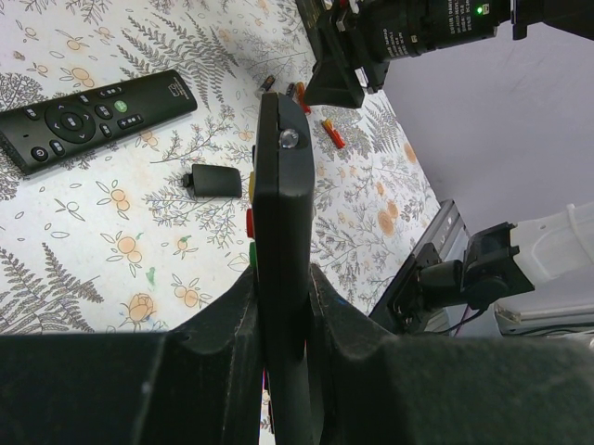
**Question:** Tell me the distance from the viewpoint to the spot at pixel <278, 42>.
A) 18.6 inches B) 31.7 inches C) 54.1 inches
**Answer:** A

**Question:** So which is further, the spot at pixel <113, 76> or the spot at pixel <17, 254>?
A) the spot at pixel <113, 76> B) the spot at pixel <17, 254>
**Answer:** A

**Question:** how far the spot at pixel <257, 45> from the spot at pixel <17, 254>
A) 1.6 inches B) 13.6 inches C) 3.3 inches D) 6.7 inches
**Answer:** B

